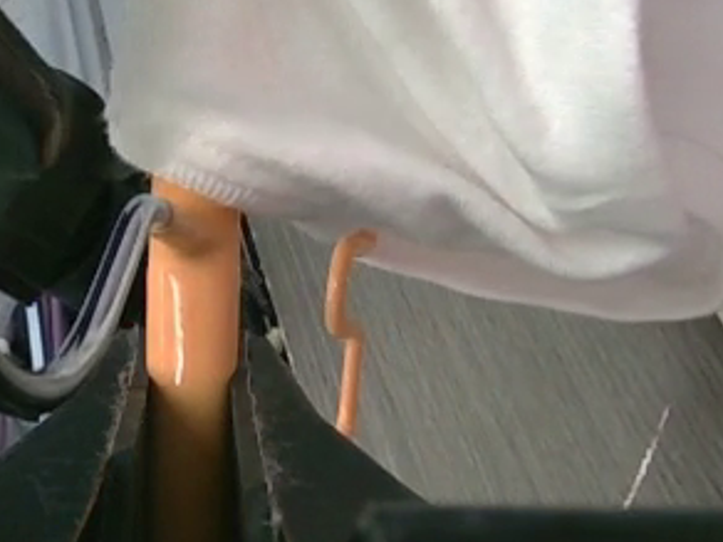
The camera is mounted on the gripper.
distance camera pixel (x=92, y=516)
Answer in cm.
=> about 7.7 centimetres
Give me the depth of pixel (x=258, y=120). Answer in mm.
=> about 117 millimetres
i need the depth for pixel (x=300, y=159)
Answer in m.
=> about 0.117 metres
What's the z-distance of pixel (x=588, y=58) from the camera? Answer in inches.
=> about 4.4 inches
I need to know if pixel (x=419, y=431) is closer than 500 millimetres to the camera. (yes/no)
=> yes
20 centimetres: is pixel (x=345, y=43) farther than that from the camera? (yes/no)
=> no
